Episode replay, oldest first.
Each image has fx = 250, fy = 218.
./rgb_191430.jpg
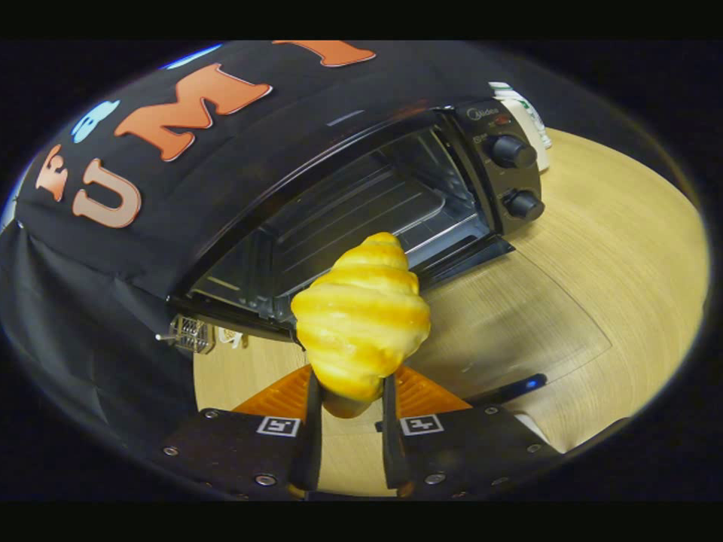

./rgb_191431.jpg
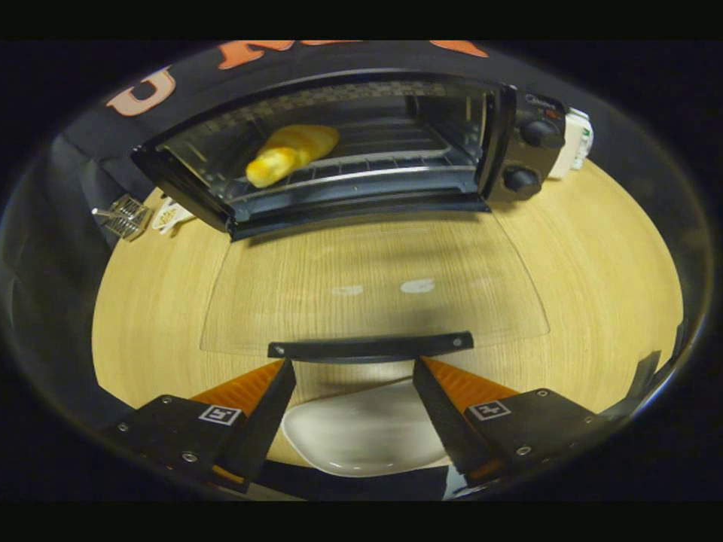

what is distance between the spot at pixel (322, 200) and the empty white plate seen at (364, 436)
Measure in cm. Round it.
About 26 cm, straight-line.

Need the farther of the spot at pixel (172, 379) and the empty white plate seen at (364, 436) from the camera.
The spot at pixel (172, 379), it's more distant.

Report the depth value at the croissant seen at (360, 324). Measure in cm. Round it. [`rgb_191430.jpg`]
It's about 11 cm away.

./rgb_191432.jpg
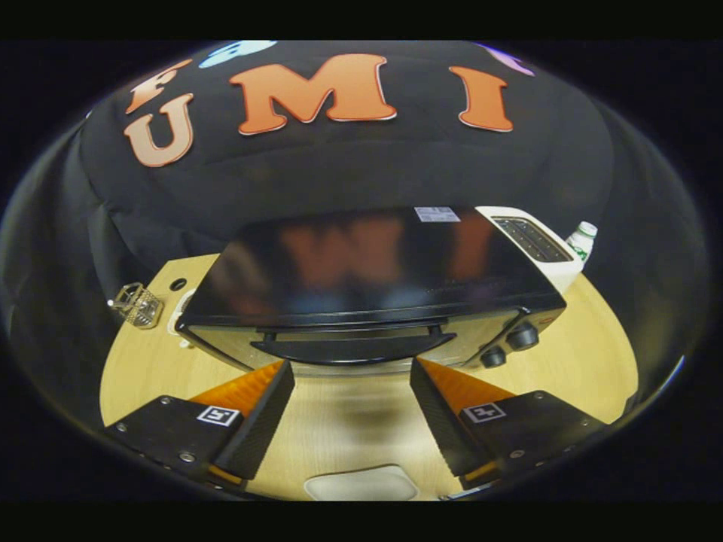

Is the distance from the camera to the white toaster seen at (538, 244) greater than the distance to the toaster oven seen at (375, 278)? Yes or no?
Yes.

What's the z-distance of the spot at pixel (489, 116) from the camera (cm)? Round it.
It's roughly 45 cm from the lens.

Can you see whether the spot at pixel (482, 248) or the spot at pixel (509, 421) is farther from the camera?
I'd go with the spot at pixel (482, 248).

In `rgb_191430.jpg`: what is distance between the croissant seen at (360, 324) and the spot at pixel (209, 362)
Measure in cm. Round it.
Around 59 cm.

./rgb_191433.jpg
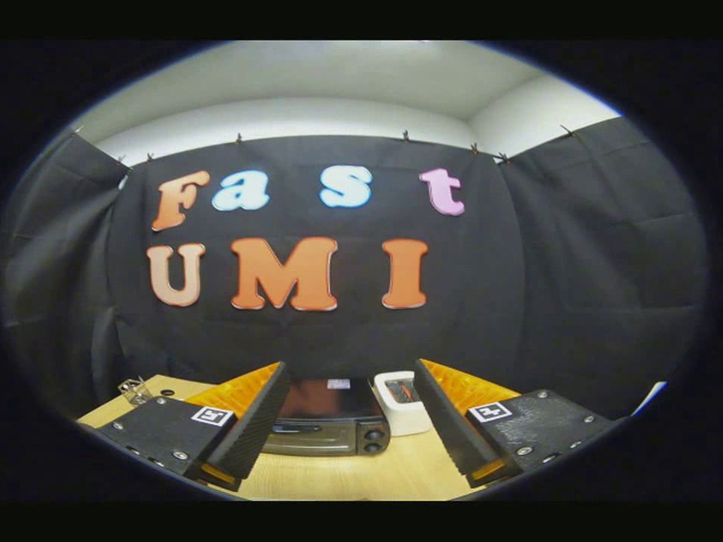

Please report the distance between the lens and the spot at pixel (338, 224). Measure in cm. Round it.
The camera is 87 cm from the spot at pixel (338, 224).

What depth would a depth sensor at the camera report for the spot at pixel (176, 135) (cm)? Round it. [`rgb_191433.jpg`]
109 cm or so.

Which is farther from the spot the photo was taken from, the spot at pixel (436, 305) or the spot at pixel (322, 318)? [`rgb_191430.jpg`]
It's the spot at pixel (436, 305).

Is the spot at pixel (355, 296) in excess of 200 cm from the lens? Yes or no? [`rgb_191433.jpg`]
No.

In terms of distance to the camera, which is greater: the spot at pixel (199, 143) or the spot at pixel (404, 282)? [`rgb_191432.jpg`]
The spot at pixel (199, 143), I'd say.

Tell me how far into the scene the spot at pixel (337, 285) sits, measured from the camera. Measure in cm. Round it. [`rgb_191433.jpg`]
Maybe 85 cm.

